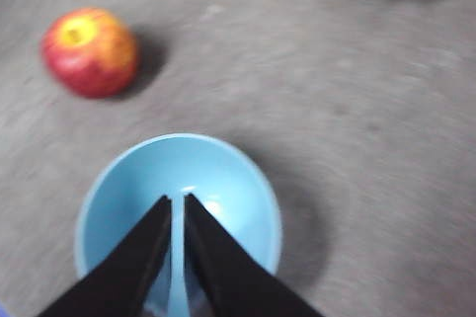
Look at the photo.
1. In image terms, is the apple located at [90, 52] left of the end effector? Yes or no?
yes
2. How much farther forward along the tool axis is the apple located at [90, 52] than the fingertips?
roughly 8.8 inches
